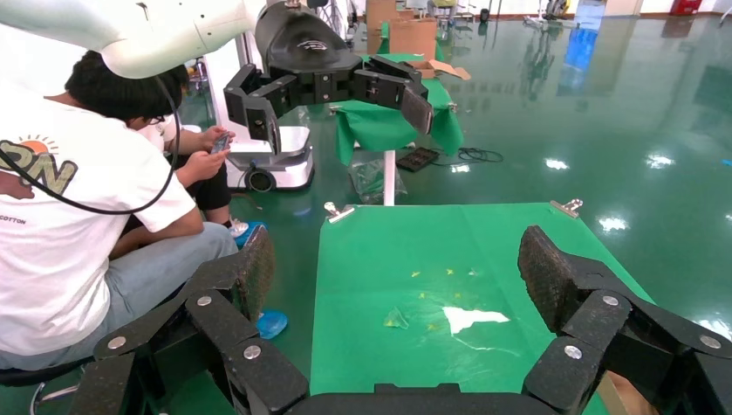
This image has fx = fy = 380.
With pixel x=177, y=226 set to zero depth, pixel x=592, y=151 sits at 150.9cm.
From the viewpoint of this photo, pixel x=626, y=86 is 356.7cm away.
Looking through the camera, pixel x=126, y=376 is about 7.6cm away.
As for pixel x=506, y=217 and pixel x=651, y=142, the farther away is pixel x=651, y=142.
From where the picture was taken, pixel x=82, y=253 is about 79.5cm away.
